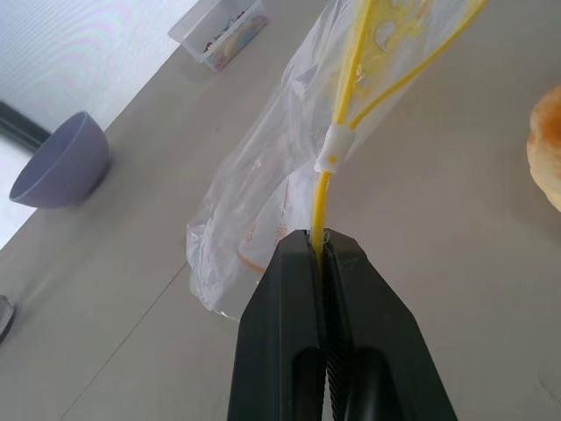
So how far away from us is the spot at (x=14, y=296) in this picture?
42.6 cm.
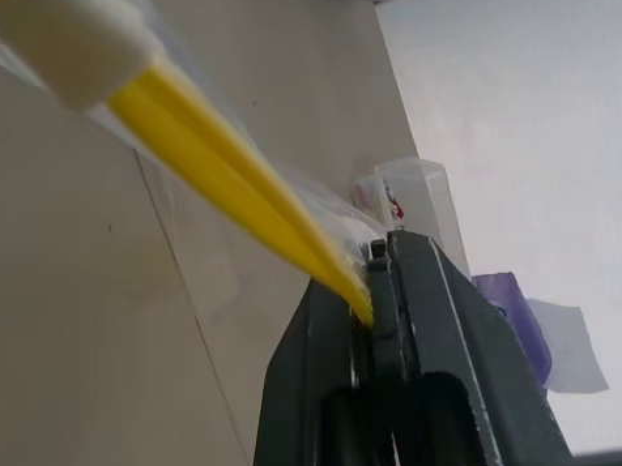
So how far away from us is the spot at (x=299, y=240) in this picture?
6.3 cm.
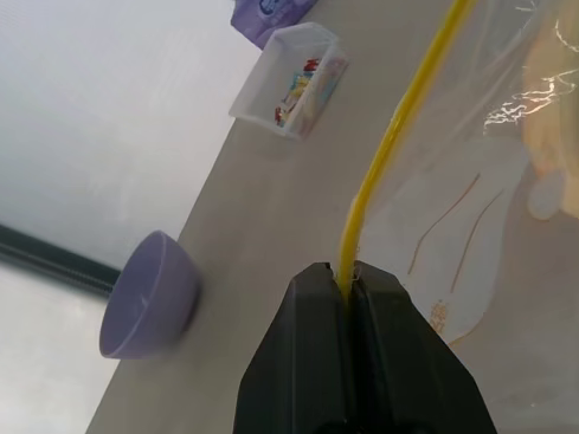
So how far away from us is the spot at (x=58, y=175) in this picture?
79.1 cm.
